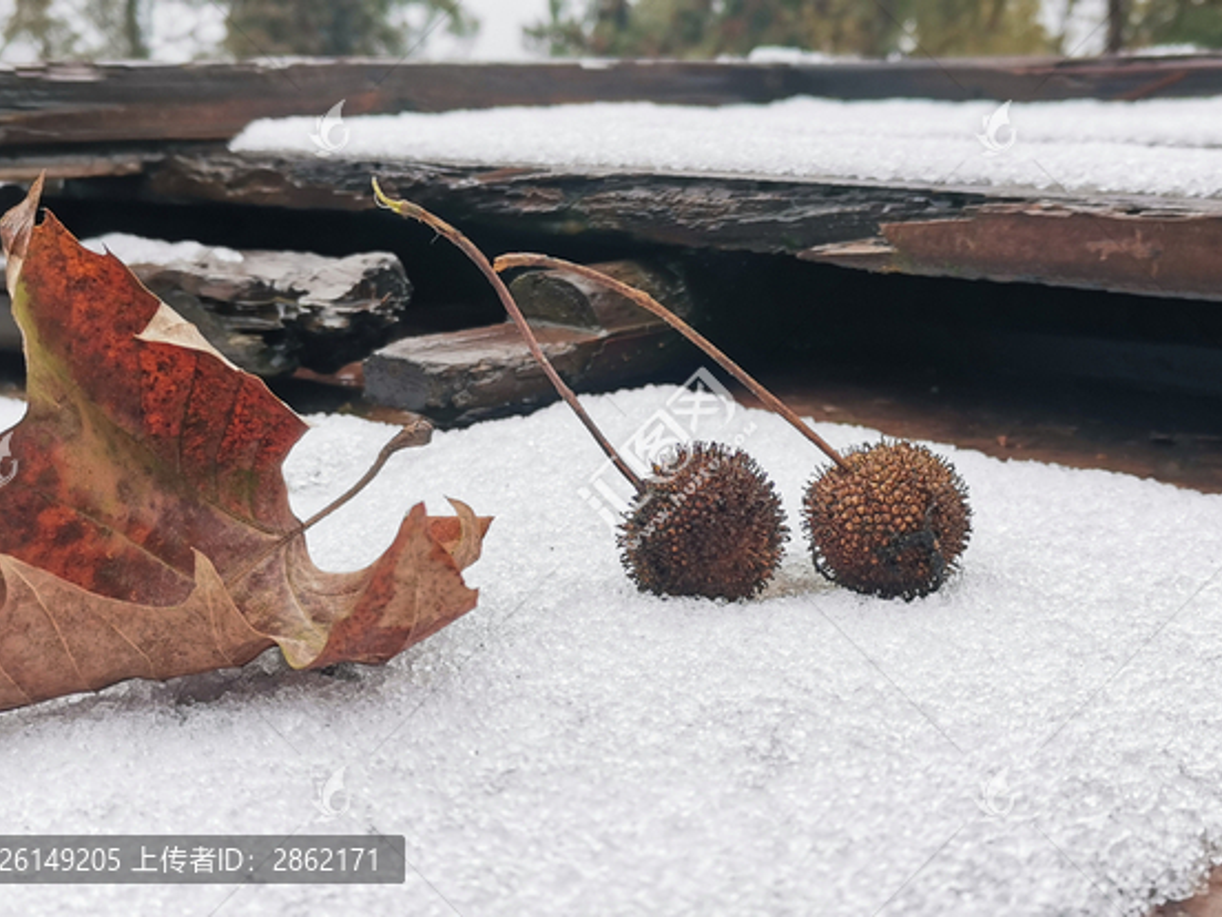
**Give your best guess for how wide the spiky seed pod at (888, 521) is. Give it in inches.**
The spiky seed pod at (888, 521): about 1.1 inches.

**Need the closer of the weathered wooden plank at (198, 291) and the maple leaf at (125, 526) to the camera.**
It looks like the maple leaf is nearer.

